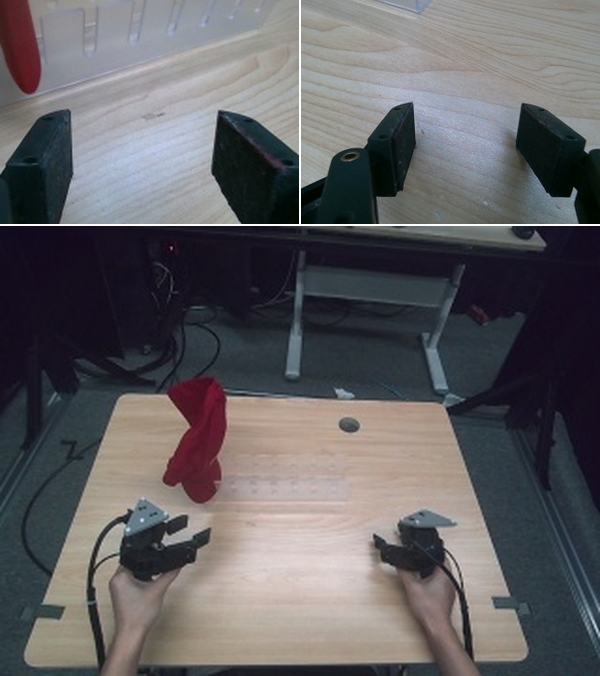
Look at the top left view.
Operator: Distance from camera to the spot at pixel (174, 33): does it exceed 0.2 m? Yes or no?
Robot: Yes.
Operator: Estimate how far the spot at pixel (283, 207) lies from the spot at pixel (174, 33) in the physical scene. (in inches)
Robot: About 10 in.
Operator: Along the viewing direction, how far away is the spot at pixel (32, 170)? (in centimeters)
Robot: Somewhere near 7 cm.
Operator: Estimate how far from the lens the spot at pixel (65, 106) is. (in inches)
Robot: 10 in.
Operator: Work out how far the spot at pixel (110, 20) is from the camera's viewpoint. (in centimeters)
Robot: Approximately 25 cm.
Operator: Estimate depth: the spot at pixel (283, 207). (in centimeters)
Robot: Maybe 8 cm.
